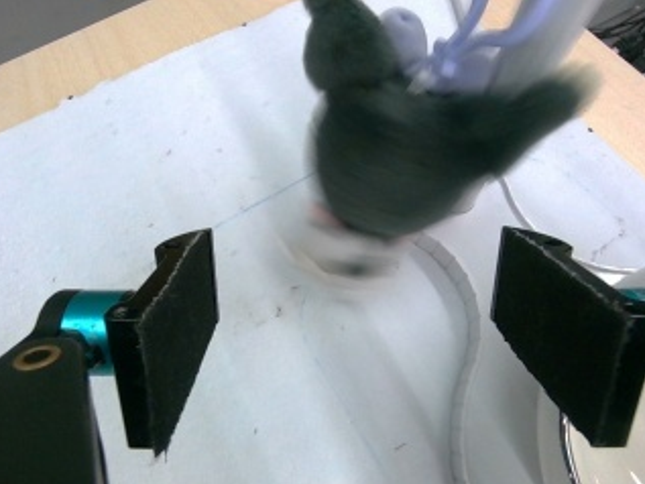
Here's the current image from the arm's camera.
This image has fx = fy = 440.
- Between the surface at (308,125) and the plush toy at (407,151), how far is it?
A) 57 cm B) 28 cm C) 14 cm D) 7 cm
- C
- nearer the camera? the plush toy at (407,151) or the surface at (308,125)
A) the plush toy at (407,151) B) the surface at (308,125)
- A
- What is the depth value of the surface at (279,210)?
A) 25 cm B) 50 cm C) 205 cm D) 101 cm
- A
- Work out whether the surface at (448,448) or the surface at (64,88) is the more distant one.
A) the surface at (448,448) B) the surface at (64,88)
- B
